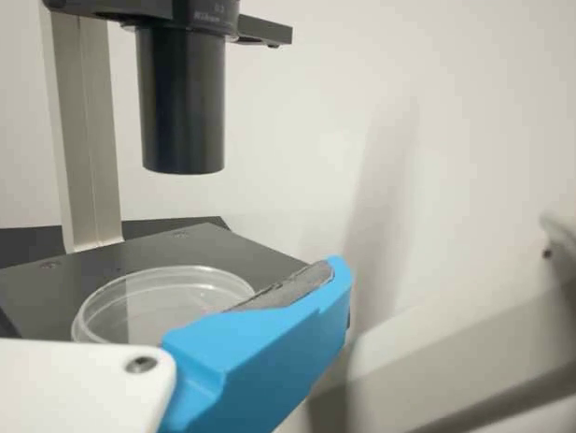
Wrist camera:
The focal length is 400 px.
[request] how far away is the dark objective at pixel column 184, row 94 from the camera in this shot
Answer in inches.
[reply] 8.4 inches.
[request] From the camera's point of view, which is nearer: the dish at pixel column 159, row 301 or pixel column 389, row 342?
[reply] Pixel column 389, row 342.
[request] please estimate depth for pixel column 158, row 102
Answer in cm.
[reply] 21.3 centimeters.
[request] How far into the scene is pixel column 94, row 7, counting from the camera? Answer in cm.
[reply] 17.6 centimeters.
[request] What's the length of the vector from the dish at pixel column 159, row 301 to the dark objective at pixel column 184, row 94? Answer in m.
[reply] 0.116 meters.
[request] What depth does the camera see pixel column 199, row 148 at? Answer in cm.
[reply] 22.1 centimeters.
